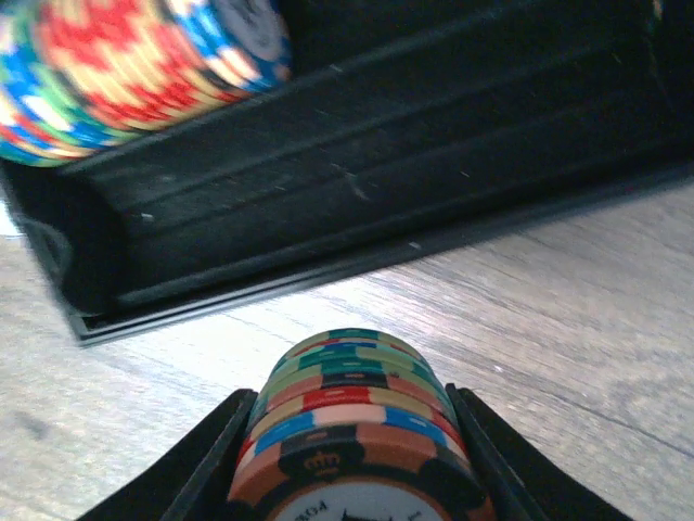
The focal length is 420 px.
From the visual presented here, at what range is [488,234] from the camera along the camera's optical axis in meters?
0.110

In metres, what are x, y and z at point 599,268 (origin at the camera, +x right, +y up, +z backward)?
(0.085, -0.003, -0.140)

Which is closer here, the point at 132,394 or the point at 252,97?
the point at 252,97

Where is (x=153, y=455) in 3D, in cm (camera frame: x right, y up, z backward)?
(-8.5, -8.6, -18.5)

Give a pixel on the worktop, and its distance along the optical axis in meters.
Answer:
(564,293), 0.144 meters

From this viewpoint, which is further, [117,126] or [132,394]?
[132,394]

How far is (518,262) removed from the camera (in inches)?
5.64

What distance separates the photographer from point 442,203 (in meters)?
0.119

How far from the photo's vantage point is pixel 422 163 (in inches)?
5.16

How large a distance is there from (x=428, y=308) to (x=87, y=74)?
0.400 ft

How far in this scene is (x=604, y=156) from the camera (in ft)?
0.381

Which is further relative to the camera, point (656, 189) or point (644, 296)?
point (644, 296)

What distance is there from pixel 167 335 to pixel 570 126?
160 mm

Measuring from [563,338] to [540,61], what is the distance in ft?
0.300

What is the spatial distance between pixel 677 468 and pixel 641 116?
0.130 m

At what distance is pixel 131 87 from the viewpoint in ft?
0.337

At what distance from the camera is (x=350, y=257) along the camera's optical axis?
118 millimetres

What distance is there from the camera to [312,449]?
0.179 ft
